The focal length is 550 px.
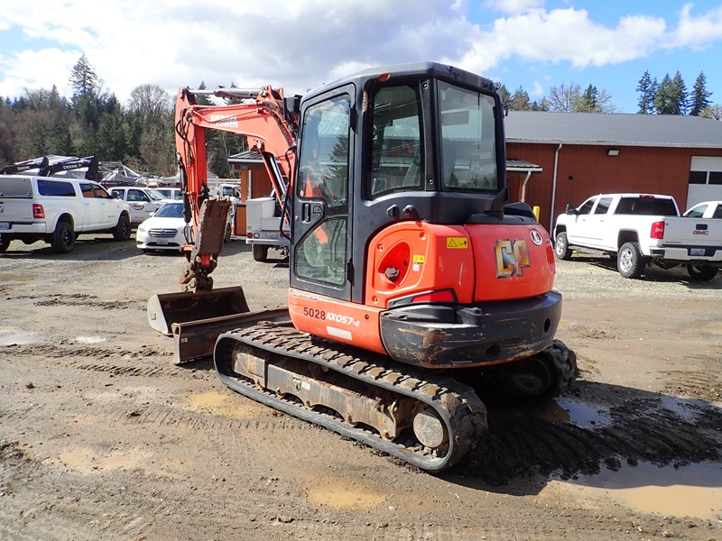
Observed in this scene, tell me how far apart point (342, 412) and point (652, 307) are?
7.61m

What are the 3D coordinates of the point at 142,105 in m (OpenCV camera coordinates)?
(-31.76, -24.03, 79.88)

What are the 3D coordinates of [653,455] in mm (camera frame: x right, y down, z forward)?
(2247, 1423, 4223)

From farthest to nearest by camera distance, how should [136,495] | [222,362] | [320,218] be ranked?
[222,362], [320,218], [136,495]

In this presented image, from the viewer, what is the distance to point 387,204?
12.8 ft

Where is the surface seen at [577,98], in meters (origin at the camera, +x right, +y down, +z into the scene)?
(21.95, -17.46, 55.91)

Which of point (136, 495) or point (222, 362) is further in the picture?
point (222, 362)

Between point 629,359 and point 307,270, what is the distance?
4.41 meters

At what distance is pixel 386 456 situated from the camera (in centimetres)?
412

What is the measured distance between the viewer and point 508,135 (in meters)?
20.4

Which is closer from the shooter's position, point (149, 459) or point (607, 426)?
point (149, 459)

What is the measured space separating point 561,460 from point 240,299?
445 centimetres

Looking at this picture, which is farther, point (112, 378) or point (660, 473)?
point (112, 378)

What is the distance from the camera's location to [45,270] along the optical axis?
12.4m

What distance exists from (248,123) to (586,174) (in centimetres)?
1746

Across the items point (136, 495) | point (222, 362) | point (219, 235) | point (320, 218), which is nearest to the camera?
point (136, 495)

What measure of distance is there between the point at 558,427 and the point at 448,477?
1.32 meters

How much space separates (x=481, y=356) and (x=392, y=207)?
3.99 ft

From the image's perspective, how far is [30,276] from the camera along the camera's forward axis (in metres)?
11.6

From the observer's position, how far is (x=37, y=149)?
64.0m

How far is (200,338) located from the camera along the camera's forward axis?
5.95 m

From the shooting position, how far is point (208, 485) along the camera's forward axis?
3.63 metres

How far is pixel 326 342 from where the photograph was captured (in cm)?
478
